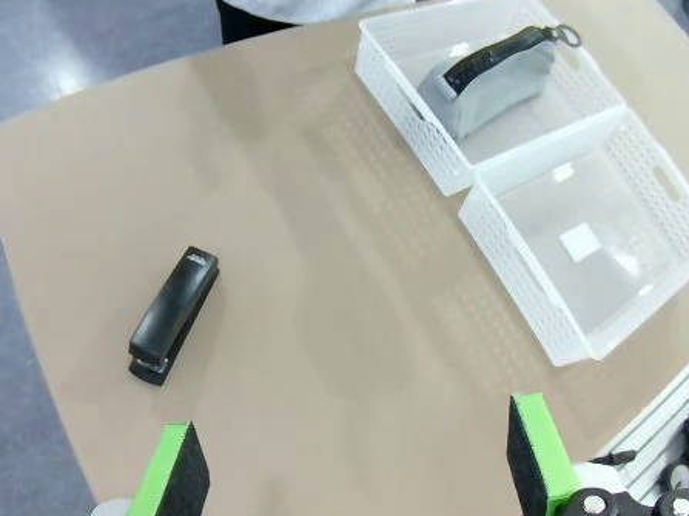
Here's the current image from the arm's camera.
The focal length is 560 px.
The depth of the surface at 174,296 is 43.5 cm.
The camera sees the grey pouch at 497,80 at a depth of 61.9 cm.
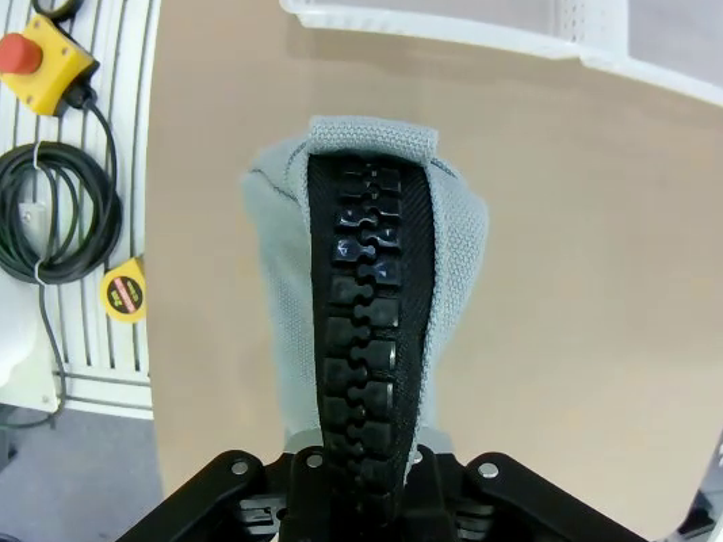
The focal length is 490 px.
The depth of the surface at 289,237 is 12.7 cm.
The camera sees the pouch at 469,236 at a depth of 11.1 cm.
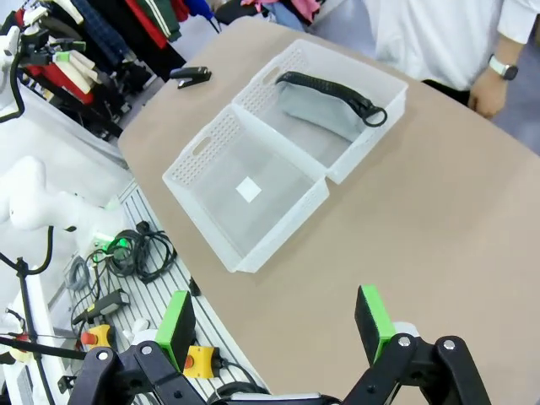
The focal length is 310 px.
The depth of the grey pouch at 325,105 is 53.2 cm.
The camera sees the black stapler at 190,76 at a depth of 79.7 cm.
